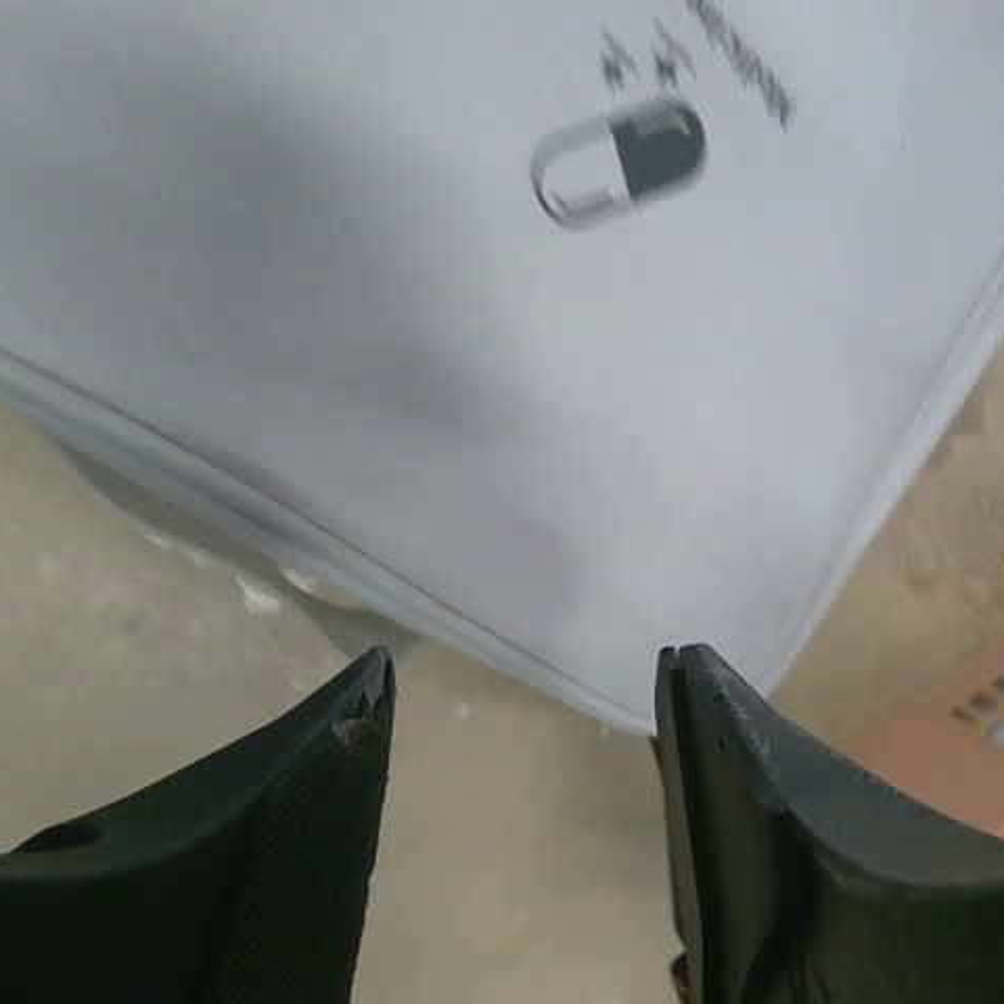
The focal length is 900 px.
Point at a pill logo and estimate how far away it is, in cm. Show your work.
Pixel: (613, 162)
Edges: (604, 117), (635, 208)
Apparent span = sqrt((635 - 604)**2 + (208 - 117)**2) = 96 px
Physical span ~ 1.9 cm
Distance from the camera = focal length * physical span / apparent span = 900 * 1.9 / 96 = 17.8 cm
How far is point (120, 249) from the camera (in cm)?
15.1
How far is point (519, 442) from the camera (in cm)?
19.1
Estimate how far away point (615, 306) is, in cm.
19.5
